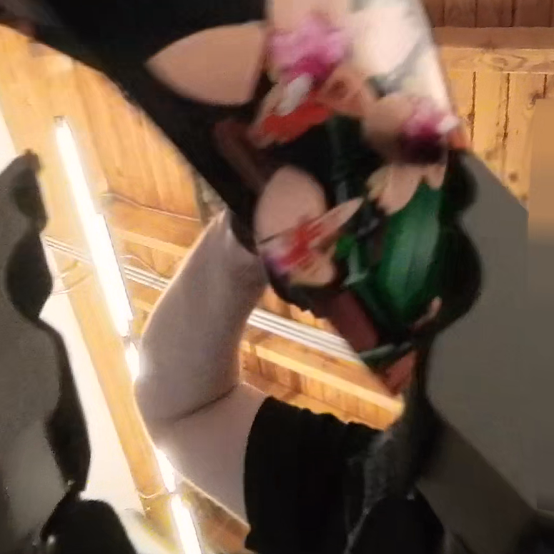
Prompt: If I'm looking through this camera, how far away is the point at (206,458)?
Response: 56.1 centimetres.

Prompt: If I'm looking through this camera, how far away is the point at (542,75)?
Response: 211.0 centimetres.

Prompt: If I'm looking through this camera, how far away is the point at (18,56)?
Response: 325.6 centimetres.

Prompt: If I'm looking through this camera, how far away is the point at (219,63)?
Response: 10.3 centimetres.

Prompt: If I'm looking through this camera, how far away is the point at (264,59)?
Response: 10.6 centimetres.

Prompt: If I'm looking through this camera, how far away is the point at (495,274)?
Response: 9.4 centimetres.

